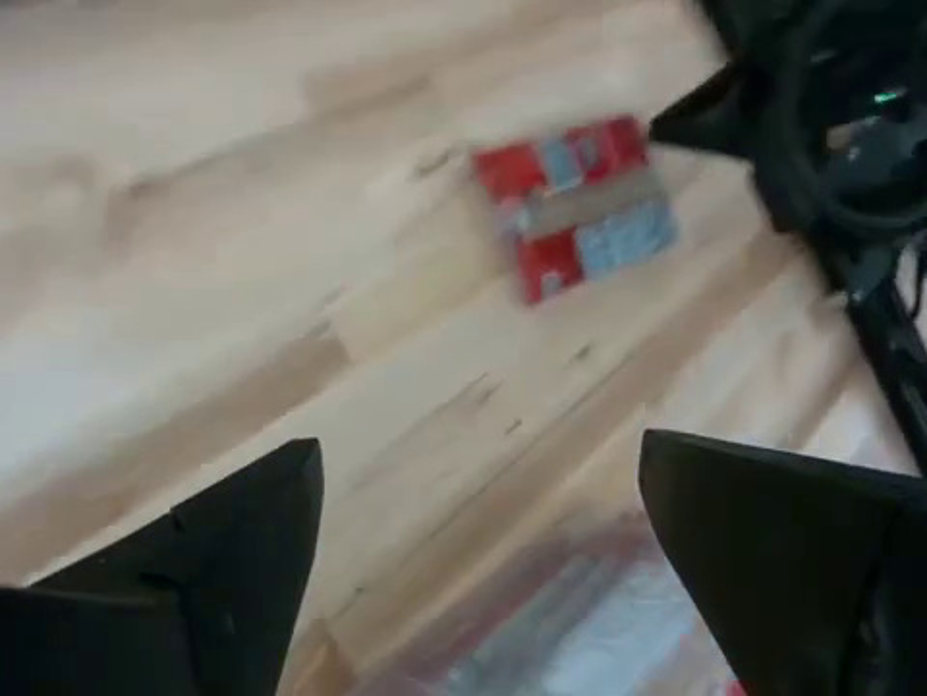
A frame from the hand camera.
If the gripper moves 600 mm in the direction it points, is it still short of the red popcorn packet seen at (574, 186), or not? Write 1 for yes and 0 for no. 0
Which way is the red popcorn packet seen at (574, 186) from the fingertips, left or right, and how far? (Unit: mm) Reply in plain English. Something like 101 mm right.
